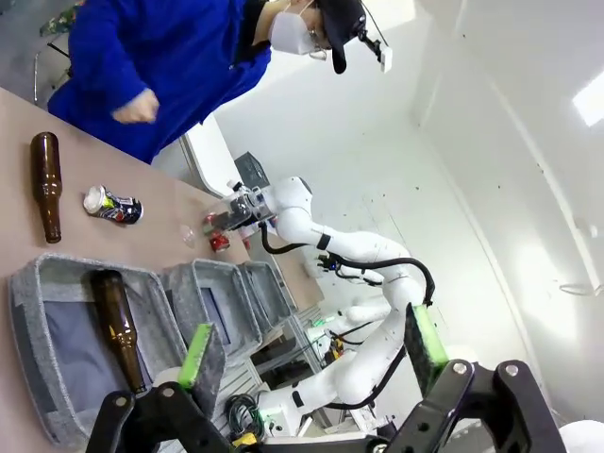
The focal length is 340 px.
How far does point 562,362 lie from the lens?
2.627m

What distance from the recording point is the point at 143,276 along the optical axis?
55.5 centimetres

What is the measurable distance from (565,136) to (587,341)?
1841 millimetres

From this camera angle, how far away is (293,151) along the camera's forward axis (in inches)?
140.27

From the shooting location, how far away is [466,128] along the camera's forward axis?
8.647ft

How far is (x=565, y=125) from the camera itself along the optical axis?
1.492 metres

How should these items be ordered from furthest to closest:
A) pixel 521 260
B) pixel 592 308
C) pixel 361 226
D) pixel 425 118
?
pixel 361 226, pixel 425 118, pixel 521 260, pixel 592 308

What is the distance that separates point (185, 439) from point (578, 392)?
4.052 m

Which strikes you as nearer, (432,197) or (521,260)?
(521,260)

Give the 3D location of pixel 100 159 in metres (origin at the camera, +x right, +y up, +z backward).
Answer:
(-0.453, 0.161, -0.666)

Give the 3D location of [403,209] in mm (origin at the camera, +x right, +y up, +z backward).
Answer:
(1098, 237, -3615)

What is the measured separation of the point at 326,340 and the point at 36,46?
271.0 centimetres

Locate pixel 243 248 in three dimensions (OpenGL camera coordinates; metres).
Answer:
(-0.238, -0.068, -1.360)

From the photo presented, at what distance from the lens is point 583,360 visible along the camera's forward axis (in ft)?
7.285

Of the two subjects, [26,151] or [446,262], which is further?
[446,262]

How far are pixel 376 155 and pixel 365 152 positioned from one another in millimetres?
122

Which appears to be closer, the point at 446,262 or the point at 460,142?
the point at 460,142

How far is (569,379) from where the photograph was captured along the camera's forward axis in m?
2.565

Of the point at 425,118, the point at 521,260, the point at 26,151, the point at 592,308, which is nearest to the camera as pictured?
the point at 26,151

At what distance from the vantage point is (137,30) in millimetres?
551

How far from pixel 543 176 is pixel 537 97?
2.020 feet

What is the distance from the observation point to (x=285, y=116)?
292.6cm

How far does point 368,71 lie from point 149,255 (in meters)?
2.551
